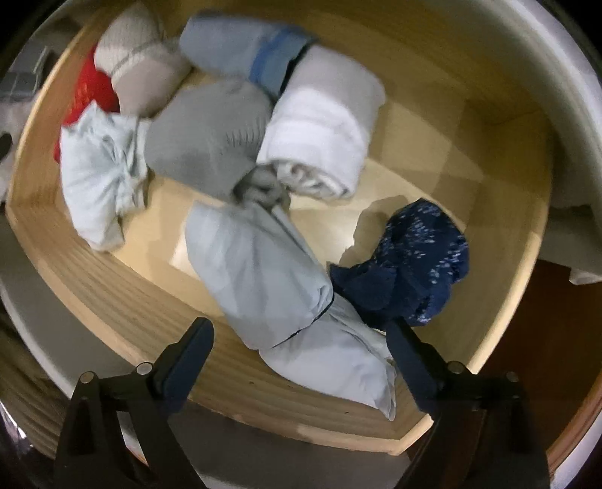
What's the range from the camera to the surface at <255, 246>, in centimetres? That's 14.4 cm.
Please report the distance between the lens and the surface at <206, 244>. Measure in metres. That's 0.147 m.
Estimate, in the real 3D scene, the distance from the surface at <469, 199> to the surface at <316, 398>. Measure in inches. roughly 8.9 in
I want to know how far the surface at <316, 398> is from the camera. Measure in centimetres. Roughly 14.8 cm.
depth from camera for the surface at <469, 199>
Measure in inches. Maybe 6.9 in.
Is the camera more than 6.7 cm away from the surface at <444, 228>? Yes
